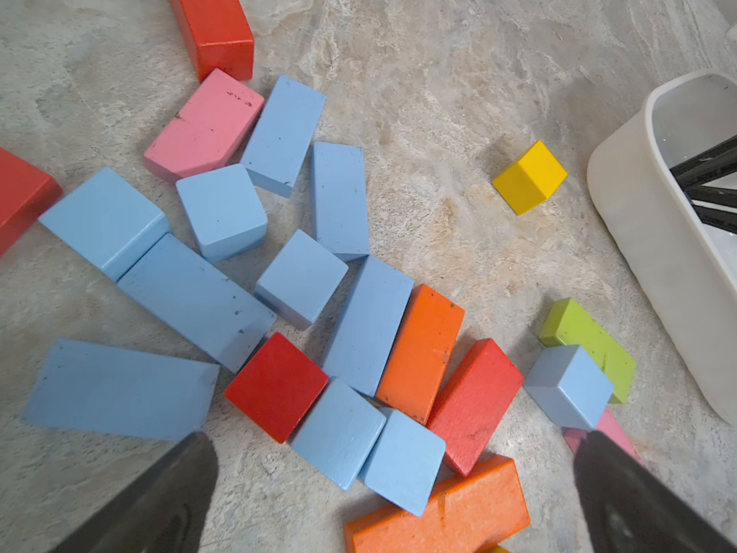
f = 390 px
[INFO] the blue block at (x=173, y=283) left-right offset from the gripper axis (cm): left: 9.3
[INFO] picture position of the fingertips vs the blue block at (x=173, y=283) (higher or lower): lower
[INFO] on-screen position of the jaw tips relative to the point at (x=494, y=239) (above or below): below
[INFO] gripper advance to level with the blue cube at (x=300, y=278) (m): 0.076
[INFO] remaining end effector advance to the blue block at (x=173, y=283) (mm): 71
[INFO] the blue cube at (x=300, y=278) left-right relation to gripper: left
